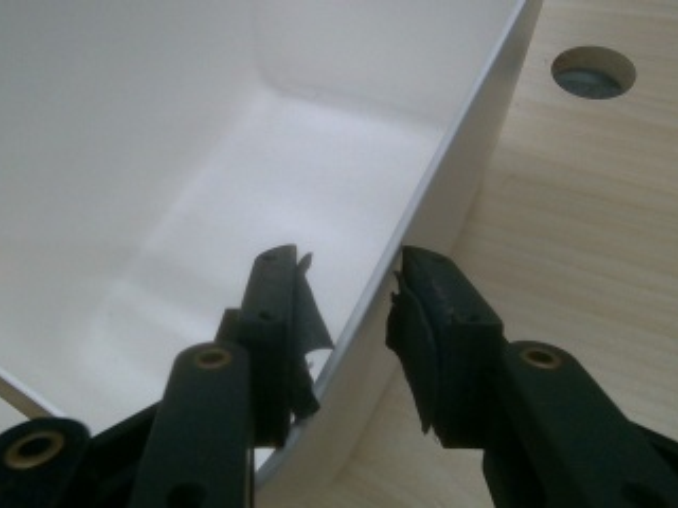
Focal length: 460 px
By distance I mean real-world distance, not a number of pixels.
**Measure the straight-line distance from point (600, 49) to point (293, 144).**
21.3 centimetres

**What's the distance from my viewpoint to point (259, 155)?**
29.1 centimetres

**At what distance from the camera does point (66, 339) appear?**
24.0 centimetres

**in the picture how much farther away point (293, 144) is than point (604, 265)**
4.8 centimetres

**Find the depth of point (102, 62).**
23.8 centimetres

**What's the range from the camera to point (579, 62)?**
32.4 centimetres

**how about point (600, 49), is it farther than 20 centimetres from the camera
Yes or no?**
Yes

